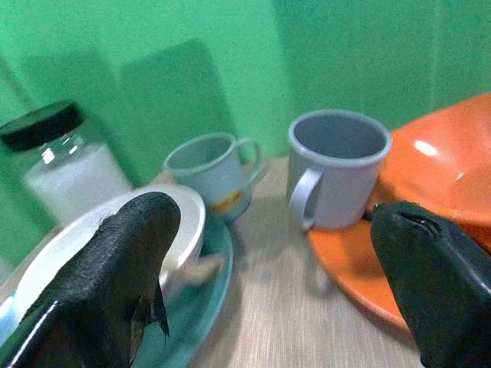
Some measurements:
Planning a pinch grasp on the grey mug at (338, 164): how wide is it? 71 millimeters
Estimate depth: the grey mug at (338, 164). 224 millimeters
need distance the grey mug at (338, 164) to the pale green mug at (219, 172) 133 millimeters
Sanity check: how long is the grey mug at (338, 164) really? 107 millimeters
Estimate the camera's range to the pale green mug at (219, 172). 318 millimeters
The teal plate is how far from the camera? 239 millimeters
